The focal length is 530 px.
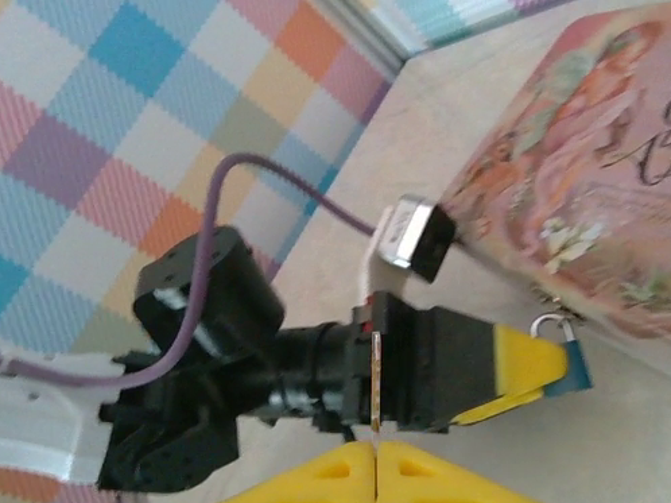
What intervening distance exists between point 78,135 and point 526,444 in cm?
62.9

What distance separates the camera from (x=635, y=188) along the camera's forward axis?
0.782ft

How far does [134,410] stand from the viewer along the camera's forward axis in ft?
0.985

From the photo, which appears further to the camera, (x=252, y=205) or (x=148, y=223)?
(x=252, y=205)

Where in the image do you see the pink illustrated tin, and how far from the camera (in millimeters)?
[656,175], 232 millimeters

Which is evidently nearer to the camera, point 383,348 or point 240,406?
point 383,348

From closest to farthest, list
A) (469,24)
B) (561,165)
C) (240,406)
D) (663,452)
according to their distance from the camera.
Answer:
(663,452) → (561,165) → (240,406) → (469,24)

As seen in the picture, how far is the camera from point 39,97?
0.659m

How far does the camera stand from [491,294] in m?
0.399

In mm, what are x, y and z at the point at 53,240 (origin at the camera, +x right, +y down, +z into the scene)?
(-351, -13, 678)

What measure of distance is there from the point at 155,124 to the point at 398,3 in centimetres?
37.7

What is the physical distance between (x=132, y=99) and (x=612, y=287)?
0.653m

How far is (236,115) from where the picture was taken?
0.771 metres

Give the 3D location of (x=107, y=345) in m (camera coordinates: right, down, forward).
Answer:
(-0.304, 0.126, 0.718)

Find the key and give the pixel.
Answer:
[377,378]

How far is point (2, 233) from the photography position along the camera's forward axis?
653 millimetres

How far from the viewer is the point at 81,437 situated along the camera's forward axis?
0.294m

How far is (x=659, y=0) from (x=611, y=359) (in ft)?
1.072

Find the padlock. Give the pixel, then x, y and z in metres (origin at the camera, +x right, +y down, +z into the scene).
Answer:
(571,359), at (0.118, 0.054, 0.255)

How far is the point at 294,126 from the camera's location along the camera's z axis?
813 mm
